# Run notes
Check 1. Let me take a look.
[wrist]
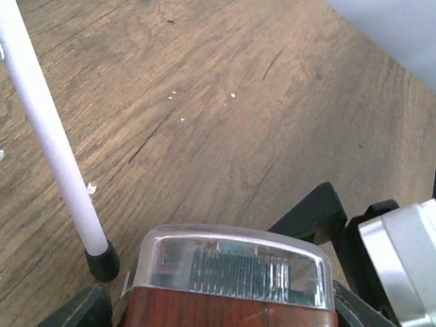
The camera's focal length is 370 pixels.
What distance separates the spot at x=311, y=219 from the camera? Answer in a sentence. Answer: The depth is 0.207 m.
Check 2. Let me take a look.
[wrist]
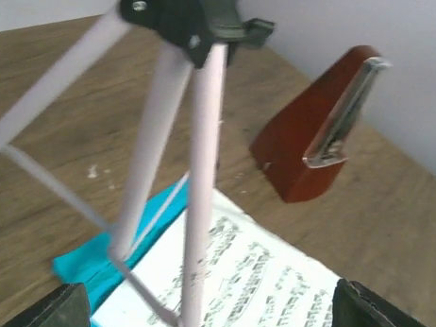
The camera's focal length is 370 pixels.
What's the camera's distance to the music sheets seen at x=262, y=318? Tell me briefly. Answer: Roughly 0.373 m.
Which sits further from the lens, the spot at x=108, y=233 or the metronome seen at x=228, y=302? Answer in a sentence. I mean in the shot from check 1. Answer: I'd go with the spot at x=108, y=233.
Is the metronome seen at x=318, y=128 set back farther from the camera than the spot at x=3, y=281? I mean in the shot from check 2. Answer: Yes
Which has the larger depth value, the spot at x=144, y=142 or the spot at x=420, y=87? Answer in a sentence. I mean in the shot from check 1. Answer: The spot at x=420, y=87 is the farther one.
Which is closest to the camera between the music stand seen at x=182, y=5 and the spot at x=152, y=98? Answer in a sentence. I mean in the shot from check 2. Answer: Pretty sure it's the music stand seen at x=182, y=5.
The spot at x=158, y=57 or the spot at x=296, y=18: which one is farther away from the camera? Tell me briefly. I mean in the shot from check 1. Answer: The spot at x=296, y=18, by depth.
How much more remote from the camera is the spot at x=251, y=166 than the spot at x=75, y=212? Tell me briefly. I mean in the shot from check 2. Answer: Roughly 0.136 m farther from the camera.
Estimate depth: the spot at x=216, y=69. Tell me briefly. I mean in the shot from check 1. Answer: 0.387 m or so.
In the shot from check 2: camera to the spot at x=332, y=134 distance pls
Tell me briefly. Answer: Close to 0.445 m.
